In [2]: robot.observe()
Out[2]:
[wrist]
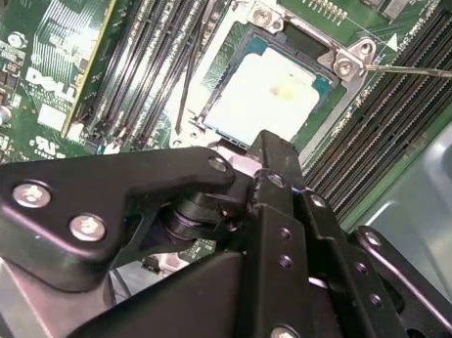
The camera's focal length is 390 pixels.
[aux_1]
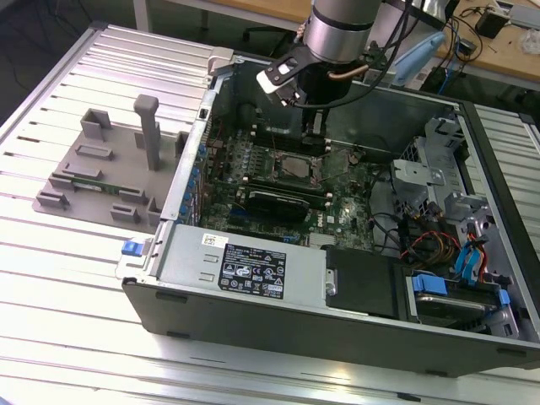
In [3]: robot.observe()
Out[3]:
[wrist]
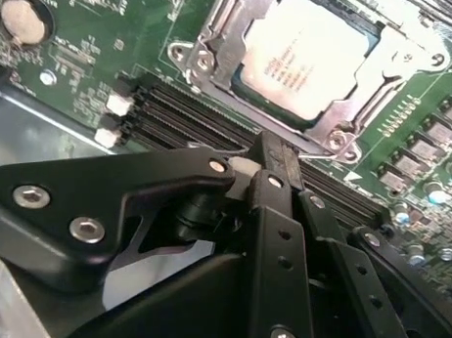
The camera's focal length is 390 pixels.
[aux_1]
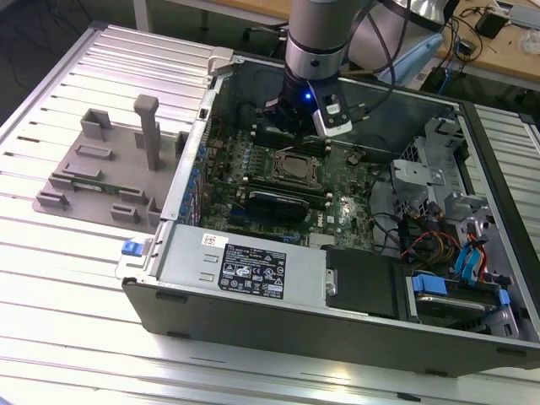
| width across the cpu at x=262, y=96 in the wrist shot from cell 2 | 44 millimeters |
